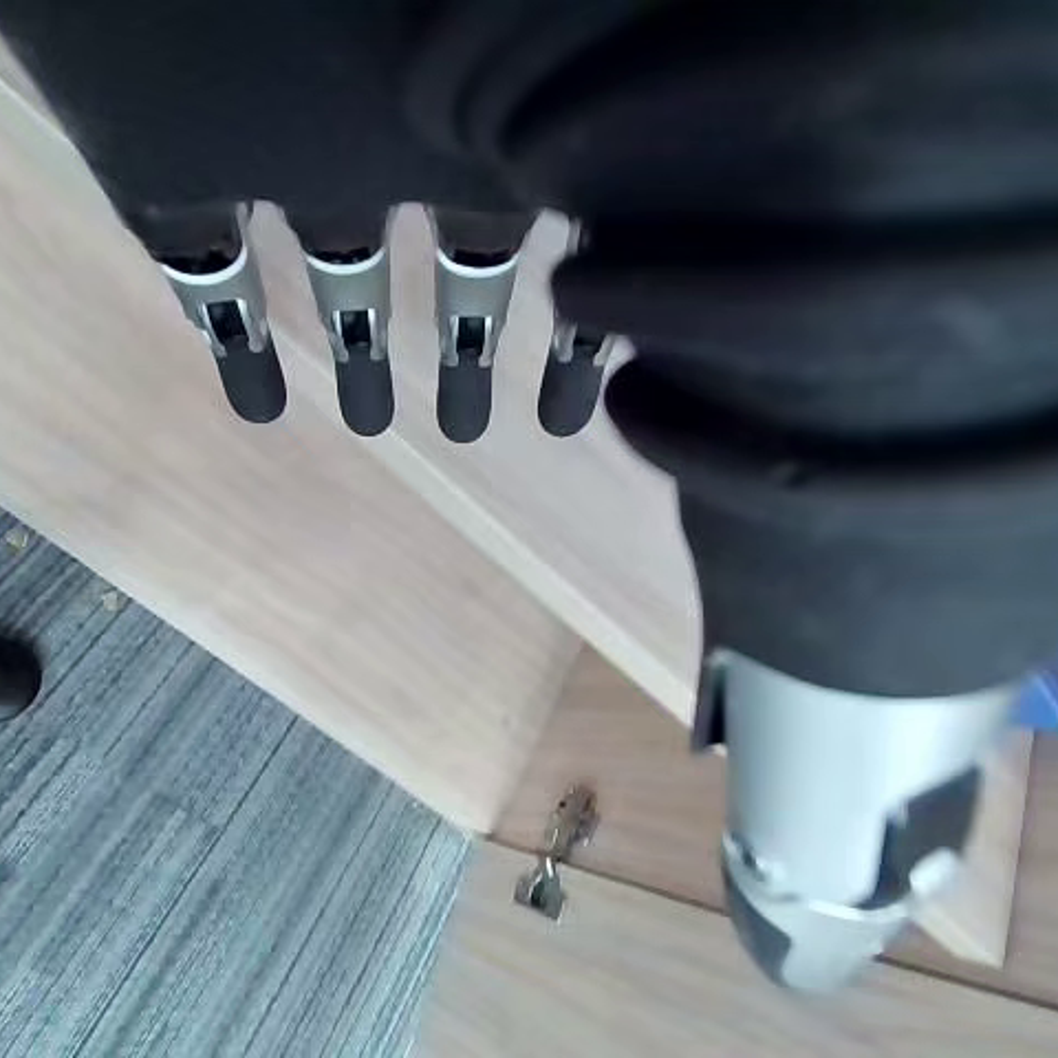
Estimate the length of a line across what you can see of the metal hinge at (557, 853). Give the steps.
Actual size ≈ 10.5 cm
Edges: (535, 910), (583, 787)
Apparent size = √((583 − 535)² + (910 − 787)²) = 132 px
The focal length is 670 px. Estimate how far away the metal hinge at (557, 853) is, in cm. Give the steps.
Distance from the camera = focal length × actual size ÷ apparent size = 670 × 10.5 ÷ 132 = 53.3 cm
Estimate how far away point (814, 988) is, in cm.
6.9
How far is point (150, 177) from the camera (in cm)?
6.6
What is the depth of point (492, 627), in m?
0.69
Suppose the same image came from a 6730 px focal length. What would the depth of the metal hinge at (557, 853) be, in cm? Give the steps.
Distance from the camera = focal length × actual size ÷ apparent size = 6730 × 10.5 ÷ 132 = 535.3 cm
